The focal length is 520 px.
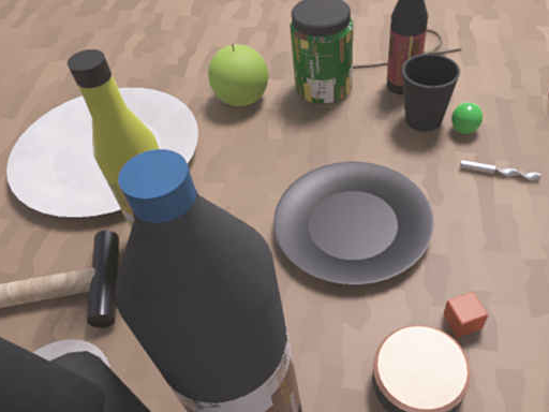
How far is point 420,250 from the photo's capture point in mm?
545

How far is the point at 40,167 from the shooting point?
70.7 centimetres

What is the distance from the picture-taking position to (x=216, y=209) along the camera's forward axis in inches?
10.33

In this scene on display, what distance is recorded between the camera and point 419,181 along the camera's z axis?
632mm

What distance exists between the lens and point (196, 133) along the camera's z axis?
0.708m

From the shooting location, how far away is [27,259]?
618 mm

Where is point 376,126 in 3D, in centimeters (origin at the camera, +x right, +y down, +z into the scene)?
(14.0, -10.8, 70.8)

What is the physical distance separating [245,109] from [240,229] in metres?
0.507

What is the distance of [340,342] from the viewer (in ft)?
1.646

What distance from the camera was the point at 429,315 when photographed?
50.9 centimetres

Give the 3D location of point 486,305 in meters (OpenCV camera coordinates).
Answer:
(0.216, 0.101, 0.510)

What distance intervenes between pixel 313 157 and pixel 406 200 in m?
0.143

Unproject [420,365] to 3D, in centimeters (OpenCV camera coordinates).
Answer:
(12.9, 14.0, 44.0)

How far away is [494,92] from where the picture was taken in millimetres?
730
